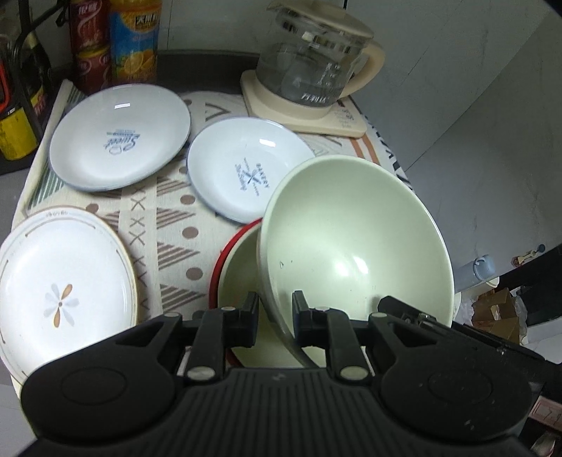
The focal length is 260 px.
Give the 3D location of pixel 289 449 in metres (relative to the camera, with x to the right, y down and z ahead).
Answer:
(0.002, 0.040, 0.037)

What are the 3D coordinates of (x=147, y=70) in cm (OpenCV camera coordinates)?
(-20.7, -26.3, 31.2)

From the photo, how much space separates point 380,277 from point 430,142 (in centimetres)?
92.2

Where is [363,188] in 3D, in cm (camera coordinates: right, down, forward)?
(6.3, -3.5, 18.5)

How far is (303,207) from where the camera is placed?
18.6cm

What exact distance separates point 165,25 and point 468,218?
1057mm

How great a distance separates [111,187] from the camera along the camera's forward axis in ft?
0.81

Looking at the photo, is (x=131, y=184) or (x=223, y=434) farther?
(x=131, y=184)

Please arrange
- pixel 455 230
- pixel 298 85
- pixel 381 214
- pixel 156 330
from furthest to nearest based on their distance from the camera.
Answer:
1. pixel 455 230
2. pixel 298 85
3. pixel 381 214
4. pixel 156 330

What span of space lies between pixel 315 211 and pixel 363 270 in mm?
66

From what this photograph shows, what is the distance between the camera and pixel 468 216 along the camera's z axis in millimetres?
778

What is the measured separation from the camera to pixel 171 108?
31.3 centimetres

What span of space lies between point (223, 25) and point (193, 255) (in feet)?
1.32

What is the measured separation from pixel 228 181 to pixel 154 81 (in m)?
0.25

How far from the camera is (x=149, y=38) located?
261mm

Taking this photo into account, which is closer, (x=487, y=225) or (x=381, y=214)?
(x=381, y=214)

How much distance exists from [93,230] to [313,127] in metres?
0.34

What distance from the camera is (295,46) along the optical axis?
0.930 ft

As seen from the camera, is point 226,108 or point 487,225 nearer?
point 226,108

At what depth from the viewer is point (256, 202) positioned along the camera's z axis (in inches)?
12.54

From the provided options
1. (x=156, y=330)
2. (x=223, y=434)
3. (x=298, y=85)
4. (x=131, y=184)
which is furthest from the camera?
(x=298, y=85)

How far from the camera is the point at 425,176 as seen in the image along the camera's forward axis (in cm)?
94.2

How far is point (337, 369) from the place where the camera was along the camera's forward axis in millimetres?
62
